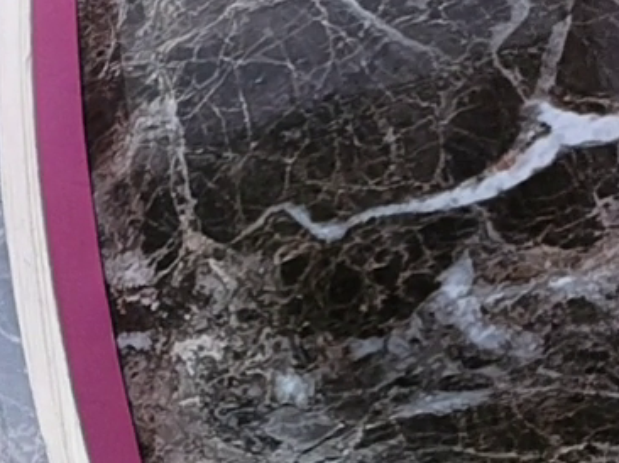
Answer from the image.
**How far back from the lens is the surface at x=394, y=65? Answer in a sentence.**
I'd say 120mm.

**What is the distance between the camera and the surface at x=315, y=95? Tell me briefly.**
Somewhere near 127mm.

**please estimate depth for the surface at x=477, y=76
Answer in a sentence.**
The surface at x=477, y=76 sits about 114mm away.

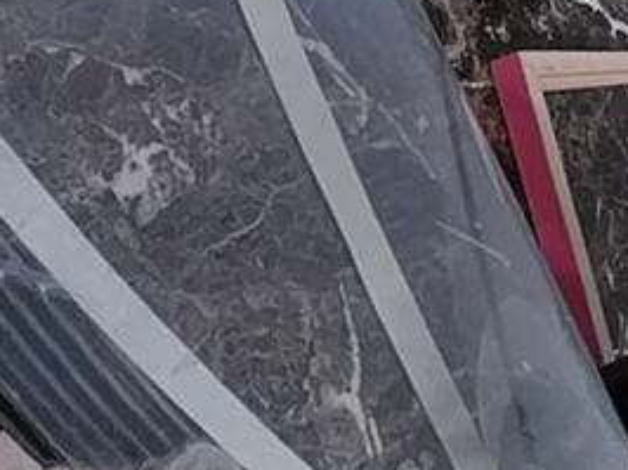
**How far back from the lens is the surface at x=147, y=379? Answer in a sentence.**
I'd say 247mm.

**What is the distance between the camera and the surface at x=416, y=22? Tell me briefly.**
Somewhere near 386mm.

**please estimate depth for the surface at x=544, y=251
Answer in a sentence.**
The surface at x=544, y=251 sits about 423mm away.

